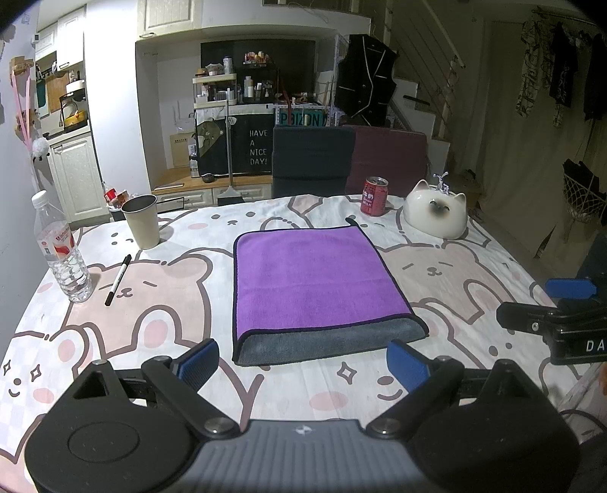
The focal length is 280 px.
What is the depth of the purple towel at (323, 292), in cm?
49.6
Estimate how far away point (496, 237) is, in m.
2.24
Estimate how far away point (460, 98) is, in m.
2.11
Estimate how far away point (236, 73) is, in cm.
169.5
